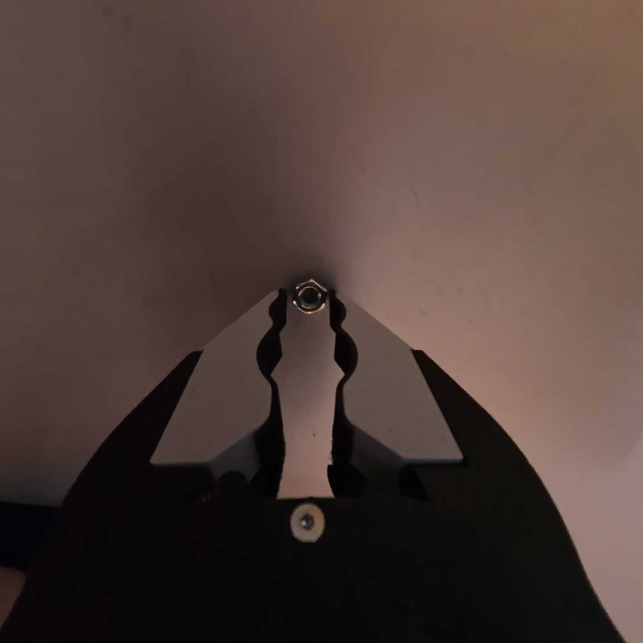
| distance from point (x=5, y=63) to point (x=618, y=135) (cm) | 28 |
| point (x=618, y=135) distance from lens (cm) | 14 |
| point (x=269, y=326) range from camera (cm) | 10 |
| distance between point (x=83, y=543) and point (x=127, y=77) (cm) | 17 |
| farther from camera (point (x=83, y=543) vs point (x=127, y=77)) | point (x=127, y=77) |
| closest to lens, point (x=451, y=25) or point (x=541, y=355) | point (x=451, y=25) |
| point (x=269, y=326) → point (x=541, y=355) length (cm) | 16 |
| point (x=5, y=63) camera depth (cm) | 12 |
